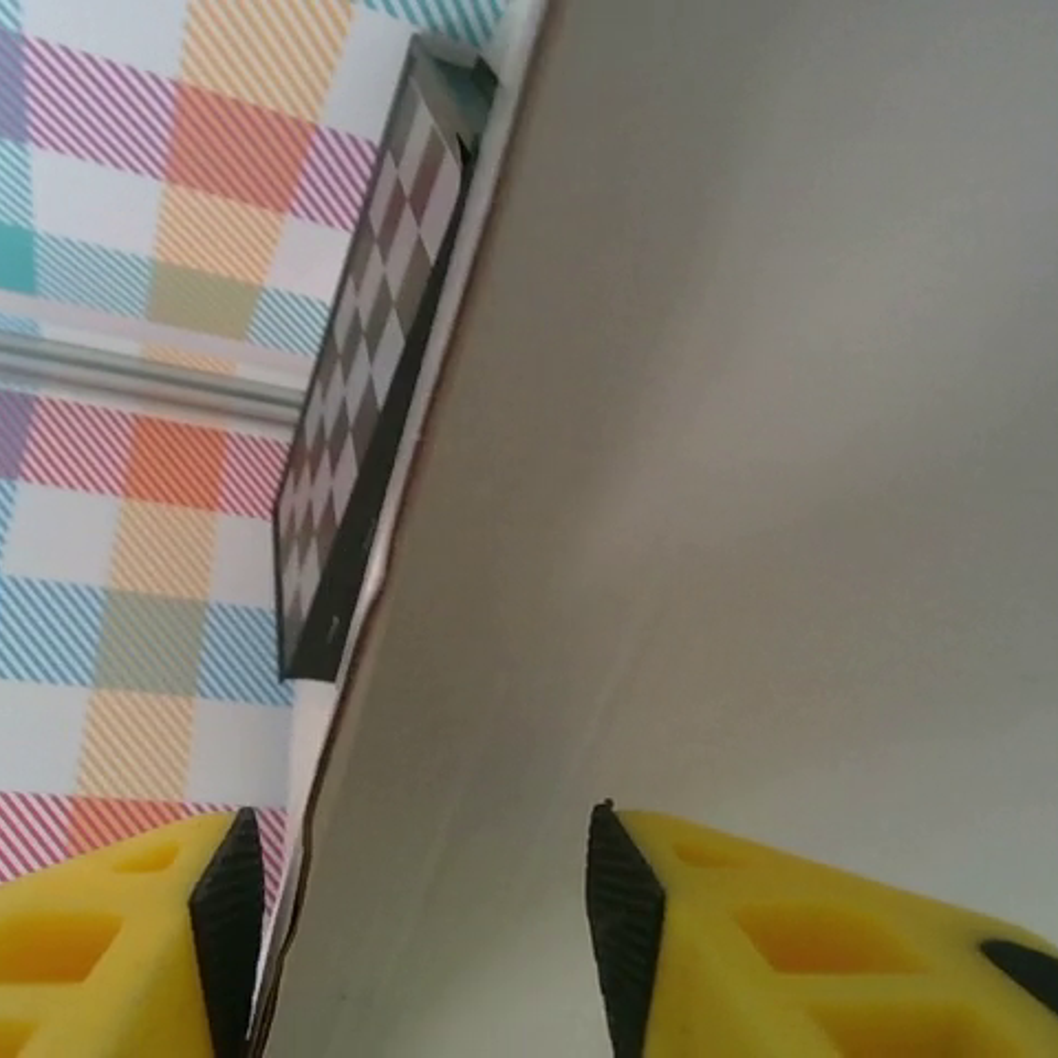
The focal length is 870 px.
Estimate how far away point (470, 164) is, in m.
0.36
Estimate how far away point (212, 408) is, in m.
0.83
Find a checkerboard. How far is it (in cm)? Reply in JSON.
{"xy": [384, 307], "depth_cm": 45.8}
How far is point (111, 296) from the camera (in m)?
0.72
